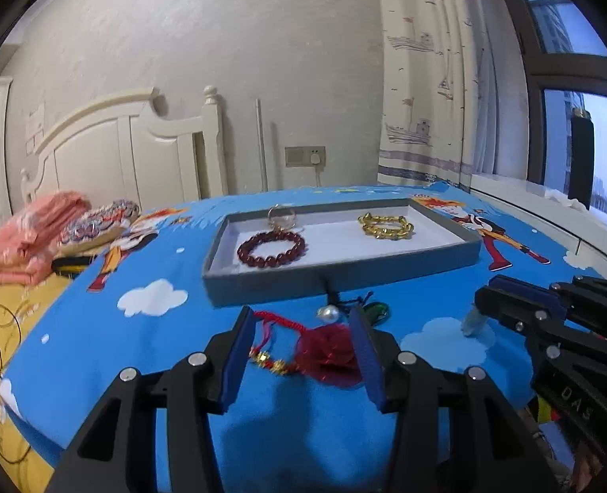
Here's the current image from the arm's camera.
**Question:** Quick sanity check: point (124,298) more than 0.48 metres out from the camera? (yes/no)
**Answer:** No

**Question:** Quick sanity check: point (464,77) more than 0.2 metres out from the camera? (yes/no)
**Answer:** Yes

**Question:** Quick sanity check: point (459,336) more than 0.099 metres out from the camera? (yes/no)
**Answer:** Yes

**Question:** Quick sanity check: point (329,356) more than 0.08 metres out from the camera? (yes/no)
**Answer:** Yes

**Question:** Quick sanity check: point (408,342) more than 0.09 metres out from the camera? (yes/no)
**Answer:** Yes

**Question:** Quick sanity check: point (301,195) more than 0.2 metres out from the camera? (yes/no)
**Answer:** Yes

